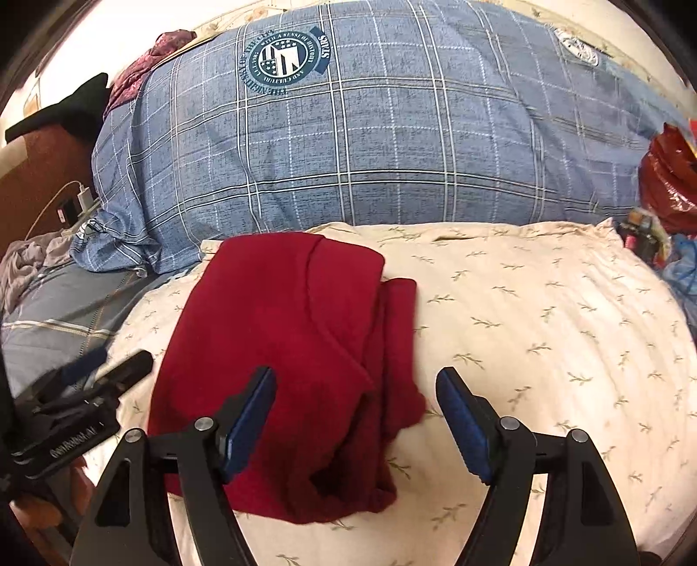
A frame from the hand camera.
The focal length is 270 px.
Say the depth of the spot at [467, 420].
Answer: 3.1 in
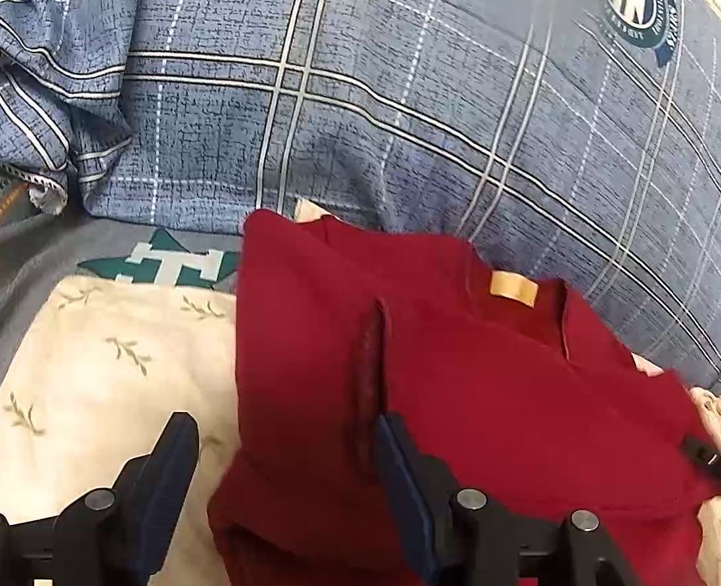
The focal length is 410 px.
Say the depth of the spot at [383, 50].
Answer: 8.6 in
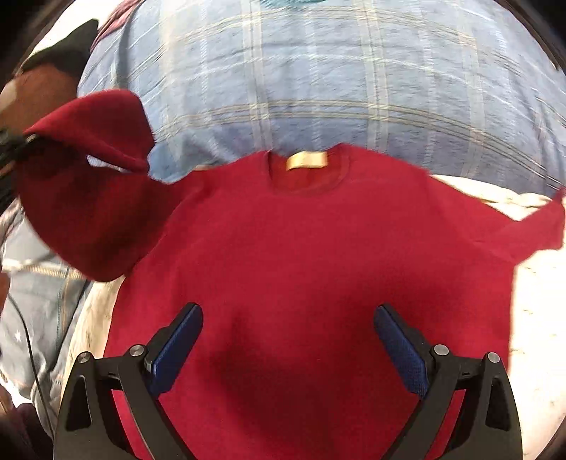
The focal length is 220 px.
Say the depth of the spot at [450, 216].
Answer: 6.8 in
